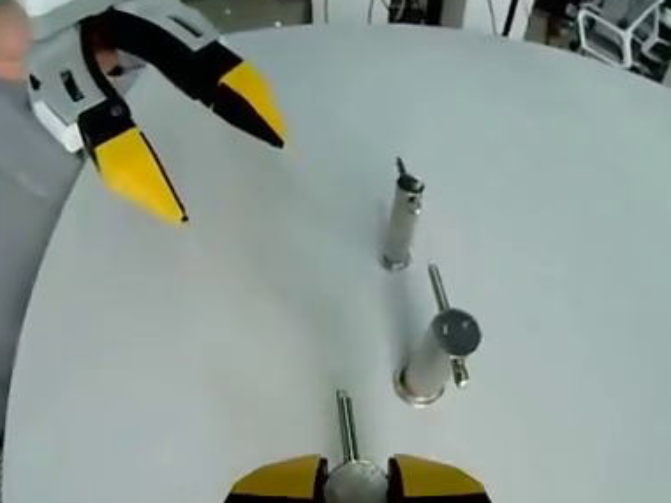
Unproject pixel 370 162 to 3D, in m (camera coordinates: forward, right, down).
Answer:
(0.272, 0.026, -0.066)

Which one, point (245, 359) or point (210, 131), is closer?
point (245, 359)

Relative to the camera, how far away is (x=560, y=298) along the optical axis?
0.673 feet

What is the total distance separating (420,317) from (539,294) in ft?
0.27

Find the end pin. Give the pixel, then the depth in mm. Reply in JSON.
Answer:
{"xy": [354, 486], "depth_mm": 95}

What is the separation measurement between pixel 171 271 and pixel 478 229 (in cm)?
19.9

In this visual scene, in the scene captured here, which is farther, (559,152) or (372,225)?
(559,152)

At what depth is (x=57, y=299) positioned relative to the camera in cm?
20.4

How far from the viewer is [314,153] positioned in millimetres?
278

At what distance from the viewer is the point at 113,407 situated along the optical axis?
164 millimetres

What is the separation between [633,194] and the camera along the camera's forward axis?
0.887ft

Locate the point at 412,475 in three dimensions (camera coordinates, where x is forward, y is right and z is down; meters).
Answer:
(0.089, 0.022, 0.062)

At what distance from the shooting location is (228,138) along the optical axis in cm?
29.5

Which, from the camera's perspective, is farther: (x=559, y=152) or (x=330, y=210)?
(x=559, y=152)

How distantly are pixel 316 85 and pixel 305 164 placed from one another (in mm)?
124

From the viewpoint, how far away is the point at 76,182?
275mm

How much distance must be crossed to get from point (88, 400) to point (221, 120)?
0.25 metres

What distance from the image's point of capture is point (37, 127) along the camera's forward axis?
0.25 m
